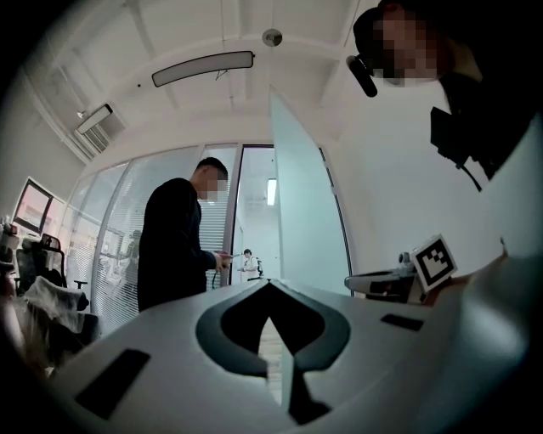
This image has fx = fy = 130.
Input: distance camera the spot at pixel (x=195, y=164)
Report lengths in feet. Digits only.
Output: 3.7
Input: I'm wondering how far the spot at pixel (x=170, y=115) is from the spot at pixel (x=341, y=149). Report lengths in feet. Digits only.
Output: 9.8
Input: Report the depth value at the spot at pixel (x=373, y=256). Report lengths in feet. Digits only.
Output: 2.9
